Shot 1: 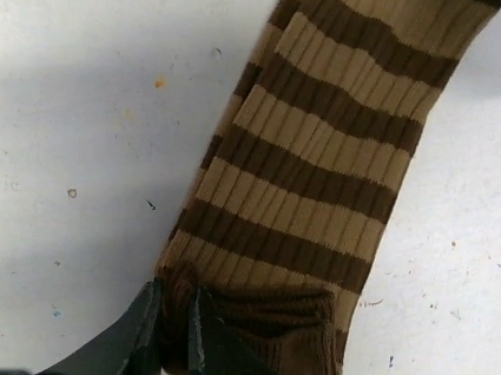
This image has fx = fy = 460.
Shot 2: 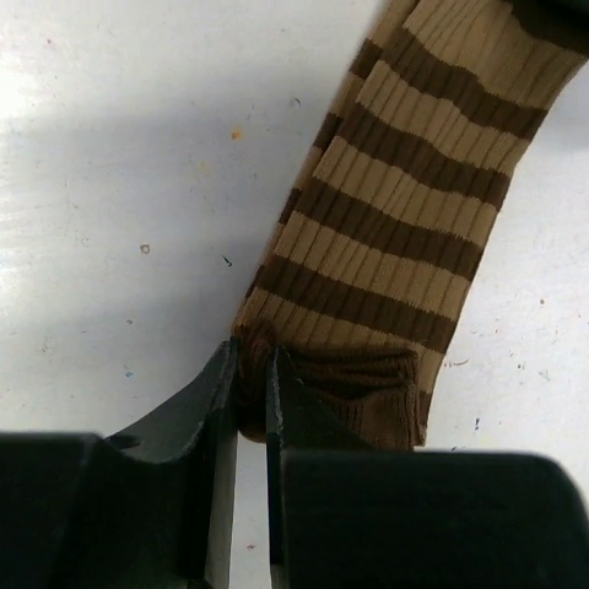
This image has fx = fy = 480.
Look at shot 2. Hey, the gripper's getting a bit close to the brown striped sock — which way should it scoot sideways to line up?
right
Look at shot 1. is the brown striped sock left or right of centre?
right
